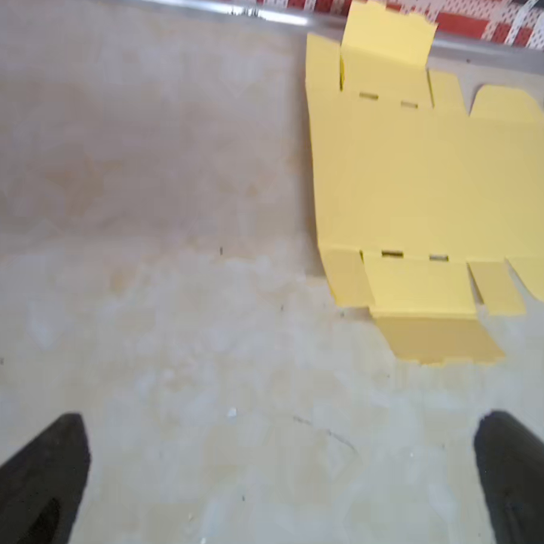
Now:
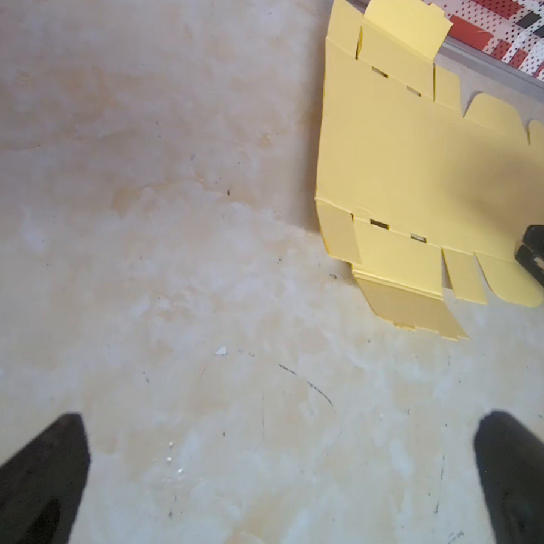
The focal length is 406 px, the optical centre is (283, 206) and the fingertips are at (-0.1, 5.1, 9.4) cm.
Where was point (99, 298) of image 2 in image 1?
[106, 380]
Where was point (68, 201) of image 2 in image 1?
[69, 292]
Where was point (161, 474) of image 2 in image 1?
out of view
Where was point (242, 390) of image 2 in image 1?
[257, 449]
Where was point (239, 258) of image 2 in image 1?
[239, 314]
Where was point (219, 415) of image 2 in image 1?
[236, 479]
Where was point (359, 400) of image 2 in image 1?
[384, 441]
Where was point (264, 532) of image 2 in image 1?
out of view
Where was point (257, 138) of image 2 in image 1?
[245, 189]
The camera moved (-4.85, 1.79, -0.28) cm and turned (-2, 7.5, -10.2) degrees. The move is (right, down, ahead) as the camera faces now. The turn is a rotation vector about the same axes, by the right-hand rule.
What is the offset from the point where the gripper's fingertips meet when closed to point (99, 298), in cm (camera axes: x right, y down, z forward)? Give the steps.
Same point in image 1: (106, 380)
Lens distortion: small
Corrected for the turn = (106, 380) rotated by (2, -7.5, 10.2) degrees = (12, 335)
Parallax in x = 12 - 99 = -87 px
Pixels from centre = 12 - 283 = -271 px
Depth = (focal length * move right - pixels from centre * move ahead) / parallax = (406 * (-4.85) - (-271) * (-0.28)) / (-87) = (-1969.1 - 75.88) / (-87) = -2044.98 / (-87) = 23.5 cm
Right of the camera ≈ -10.7 cm
Down from the camera ≈ 5.0 cm
Offset = (right, down, depth) - fingertips = (-10.7, 5.0, 23.5) - (-0.1, 5.1, 9.4) = (-10.6, -0.1, 14.1) cm
Between the fingers? no
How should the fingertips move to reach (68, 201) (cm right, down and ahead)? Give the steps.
Same point in image 1: (69, 292)
Lens distortion: small
Corrected for the turn = (69, 292) rotated by (2, -7.5, 10.2) degrees = (-15, 237)
Parallax in x = -15 - 68 = -83 px
Pixels from centre = -15 - 283 = -298 px
Depth = (focal length * move right - pixels from centre * move ahead) / parallax = (406 * (-4.85) - (-298) * (-0.28)) / (-83) = (-1969.1 - 83.44) / (-83) = -2052.54 / (-83) = 24.7 cm
Right of the camera = (x - centre x) * depth / focal length = (68 - 283) * 24.7 / 406 = -13.1 cm
Down from the camera = (y - centre y) * depth / focal length = (201 - 206) * 24.7 / 406 = -0.3 cm
Offset = (right, down, depth) - fingertips = (-13.1, -0.3, 24.7) - (-0.1, 5.1, 9.4) = (-13.0, -5.4, 15.3) cm
Between the fingers? no
